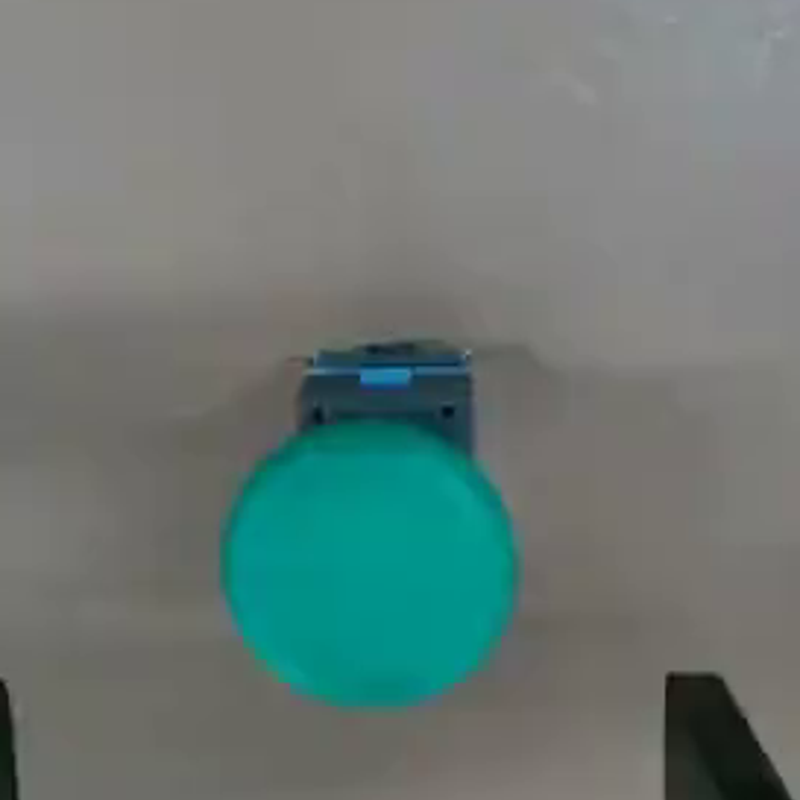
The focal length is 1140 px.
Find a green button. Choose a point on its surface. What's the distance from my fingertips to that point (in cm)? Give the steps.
Where the fingertips would meet: pixel (348, 687), depth ≈ 15.6 cm
Green button: pixel (370, 555), depth ≈ 14.8 cm
Forward = object depth − fingertip depth = 14.8 − 15.6 = -0.8 cm
Right of the fingertips ≈ 0.3 cm
Down from the fingertips ≈ -2.0 cm
Total distance = √(forward² + right² + down²) = √((-0.8)² + 0.3² + (-2.0)²) = 2.2 cm
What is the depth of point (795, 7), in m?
0.209
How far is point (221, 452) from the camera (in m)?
0.222
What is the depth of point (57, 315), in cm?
22.1
